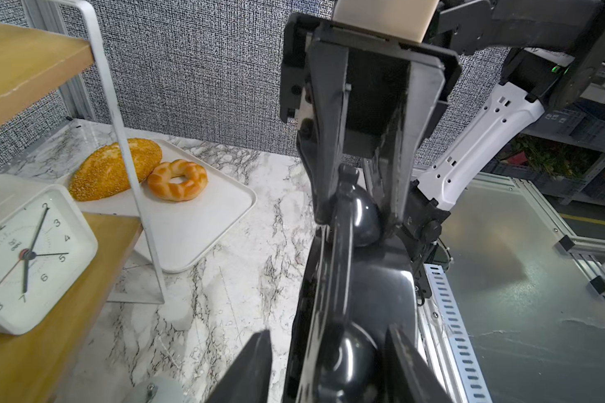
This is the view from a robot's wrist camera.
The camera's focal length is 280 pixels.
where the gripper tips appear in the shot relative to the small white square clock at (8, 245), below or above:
below
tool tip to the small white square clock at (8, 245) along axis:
91 mm
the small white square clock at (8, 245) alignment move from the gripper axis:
left 218 mm / down 32 mm
